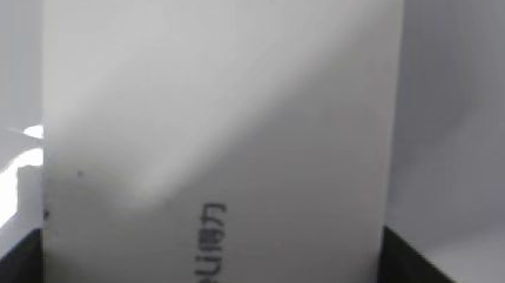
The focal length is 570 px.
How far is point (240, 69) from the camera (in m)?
0.10
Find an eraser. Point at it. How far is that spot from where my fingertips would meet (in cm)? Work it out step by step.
Where the fingertips would meet: pixel (206, 263), depth ≈ 12.1 cm
Eraser: pixel (215, 118), depth ≈ 9.8 cm
Ahead = object depth - fingertip depth = 9.8 - 12.1 = -2.3 cm
Right of the fingertips ≈ 0.2 cm
Down from the fingertips ≈ -3.0 cm
Straight-line distance = √(ahead² + right² + down²) = √((-2.3)² + 0.2² + (-3.0)²) = 3.8 cm
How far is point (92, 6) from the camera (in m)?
0.10
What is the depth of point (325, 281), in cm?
10.3
